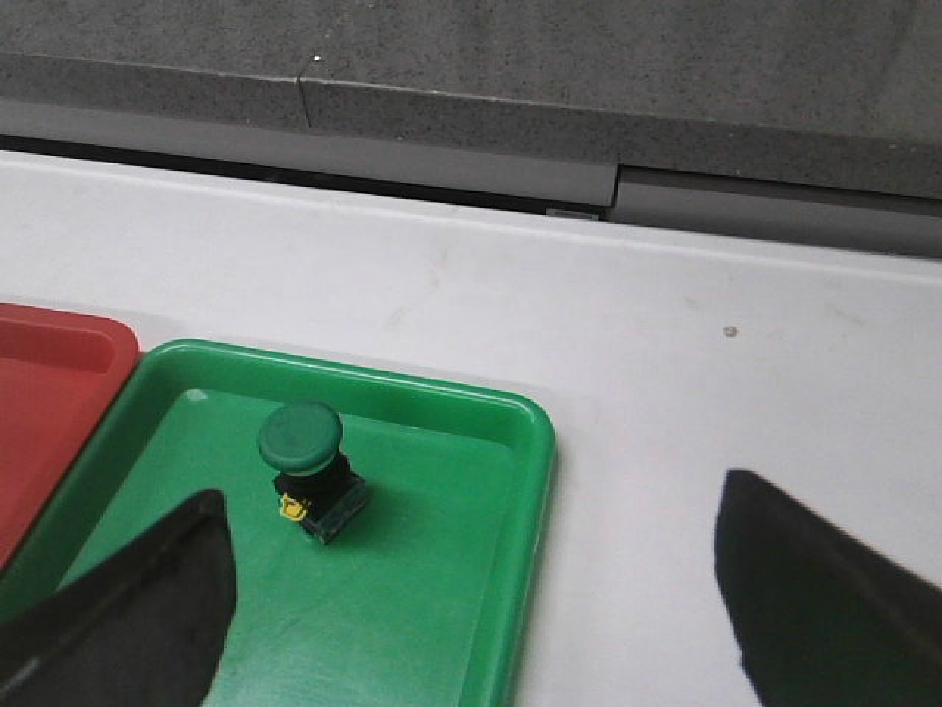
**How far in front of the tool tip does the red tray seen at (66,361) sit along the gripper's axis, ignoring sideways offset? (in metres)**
Still 0.327 m.

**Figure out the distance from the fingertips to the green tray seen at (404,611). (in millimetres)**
The gap is 265 mm.

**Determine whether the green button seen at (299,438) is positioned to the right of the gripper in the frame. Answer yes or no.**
no

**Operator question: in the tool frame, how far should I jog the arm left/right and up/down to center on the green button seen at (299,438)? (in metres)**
Go 0.081 m to the left and 0.090 m down.

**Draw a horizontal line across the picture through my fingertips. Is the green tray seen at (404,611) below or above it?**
The green tray seen at (404,611) appears below the fingertips in the picture.

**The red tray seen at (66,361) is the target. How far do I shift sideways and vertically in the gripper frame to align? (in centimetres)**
To line the gripper up with the red tray seen at (66,361) in its own frame, it should move 25.8 cm to the left and 10.6 cm down.

